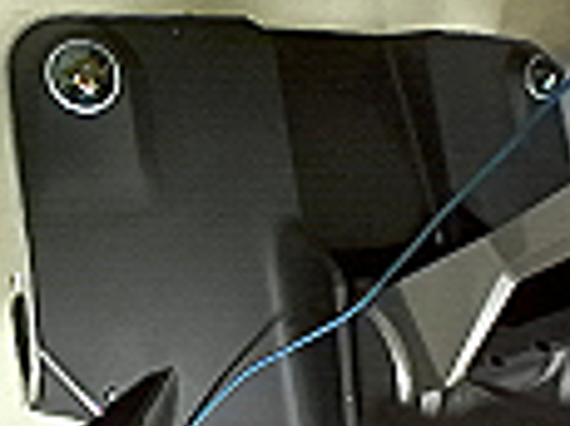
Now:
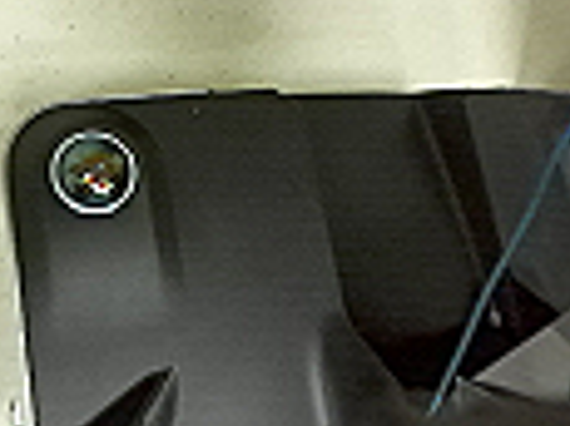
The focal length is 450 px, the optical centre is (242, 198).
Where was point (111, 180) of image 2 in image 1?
[96, 81]
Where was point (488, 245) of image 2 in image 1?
[437, 172]
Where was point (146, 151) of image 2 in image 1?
[129, 62]
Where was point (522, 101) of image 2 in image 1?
[482, 46]
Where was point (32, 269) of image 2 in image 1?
[30, 155]
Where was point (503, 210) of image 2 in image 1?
[452, 142]
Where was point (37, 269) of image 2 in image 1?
[34, 157]
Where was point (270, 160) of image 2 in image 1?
[241, 80]
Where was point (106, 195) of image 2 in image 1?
[93, 96]
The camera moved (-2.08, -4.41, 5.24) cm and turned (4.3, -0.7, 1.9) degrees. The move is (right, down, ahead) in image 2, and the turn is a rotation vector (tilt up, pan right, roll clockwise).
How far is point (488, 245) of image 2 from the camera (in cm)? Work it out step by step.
Match in image 1: (437, 172)
Lens distortion: small
With the camera's turn undone = (437, 172) rotated by (-4.3, 0.7, -1.9) degrees = (443, 199)
Disparity in y = 199 - 245 = -46 px
Pixels from centre = 199 - 198 = 1 px
Depth = (focal length · move down - pixels from centre · move ahead) / disparity = (450 · (-4.41) - 1 · 5.24) / (-46) = (-1984.5 - 5.24) / (-46) = -1989.74 / (-46) = 43.3 cm
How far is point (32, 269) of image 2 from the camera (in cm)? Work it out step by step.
Match in image 1: (30, 155)
Lens distortion: small
With the camera's turn undone = (30, 155) rotated by (-4.3, 0.7, -1.9) degrees = (37, 196)
Disparity in y = 196 - 269 = -73 px
Pixels from centre = 196 - 198 = -2 px
Depth = (focal length · move down - pixels from centre · move ahead) / disparity = (450 · (-4.41) - (-2) · 5.24) / (-73) = (-1984.5 - (-10.48)) / (-73) = -1974.02 / (-73) = 27.0 cm
